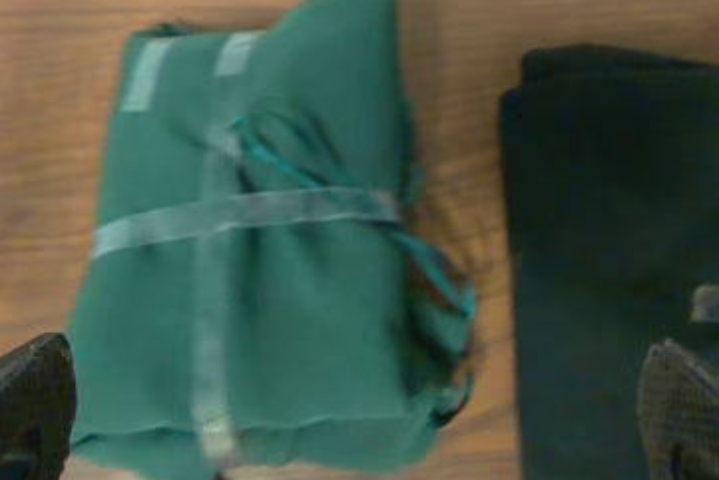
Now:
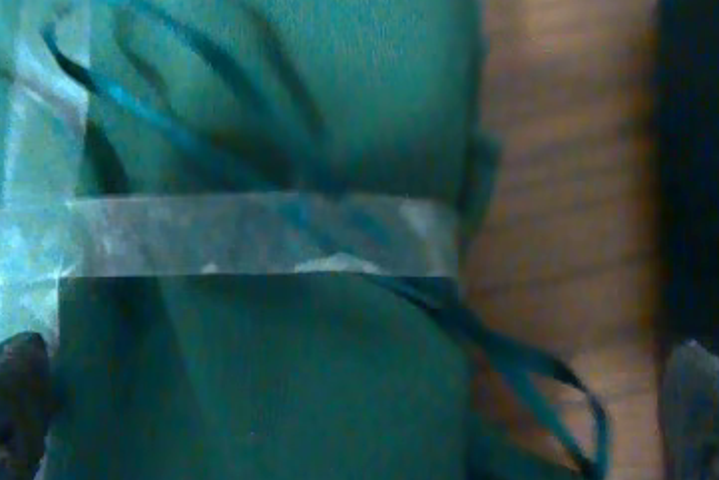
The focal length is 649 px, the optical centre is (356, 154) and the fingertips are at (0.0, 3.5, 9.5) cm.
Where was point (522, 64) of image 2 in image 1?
[440, 135]
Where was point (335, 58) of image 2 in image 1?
[348, 133]
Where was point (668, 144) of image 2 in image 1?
[505, 171]
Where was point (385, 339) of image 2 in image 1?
[367, 246]
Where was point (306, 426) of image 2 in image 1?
[336, 282]
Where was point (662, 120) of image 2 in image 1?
[503, 160]
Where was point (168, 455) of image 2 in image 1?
[278, 299]
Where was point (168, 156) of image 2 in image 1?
[276, 176]
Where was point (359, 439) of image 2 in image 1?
[358, 286]
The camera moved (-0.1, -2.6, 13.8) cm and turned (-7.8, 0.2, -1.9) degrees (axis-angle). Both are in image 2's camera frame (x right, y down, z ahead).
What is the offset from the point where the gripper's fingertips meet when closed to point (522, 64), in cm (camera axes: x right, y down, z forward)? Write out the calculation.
Match in image 1: (440, 135)
Lens distortion: small
Without the rotation = (440, 135) rotated by (7.8, -0.2, 1.9) degrees = (441, 49)
Shift in x = 441 − 522 = -81 px
Pixels from centre = 441 − 356 = 85 px
Depth = (focal length × move right − pixels from centre × move ahead) ÷ shift = (649 × (-0.1) − 85 × 13.8) ÷ (-81) = (-64.9 − 1173) ÷ (-81) = -1237.9 ÷ (-81) = 15.3 cm
Right of the camera = (x − centre x) × depth ÷ focal length = (522 − 356) × 15.3 ÷ 649 = 3.9 cm
Down from the camera = (y − centre y) × depth ÷ focal length = (64 − 154) × 15.3 ÷ 649 = -2.1 cm
From the fingertips = (right, down, depth) − fingertips = (3.9, -2.1, 15.3) − (0.0, 3.5, 9.5) = (3.9, -5.6, 5.8) cm
If I closed now, would that point be between the fingertips? no
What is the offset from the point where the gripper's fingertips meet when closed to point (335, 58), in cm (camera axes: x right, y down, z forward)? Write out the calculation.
Match in image 1: (348, 133)
Lens distortion: small, but the point shifts too little to triangulate reliably
Estimated depth ≈ 9.8 cm
Right of the camera = (x − centre x) × depth ÷ focal length = (335 − 356) × 9.8 ÷ 649 = -0.3 cm
Down from the camera = (y − centre y) × depth ÷ focal length = (58 − 154) × 9.8 ÷ 649 = -1.4 cm
From the fingertips = (right, down, depth) − fingertips = (-0.3, -1.4, 9.8) − (0.0, 3.5, 9.5) = (-0.3, -4.9, 0.3) cm
If I closed now, would that point be between the fingertips? no
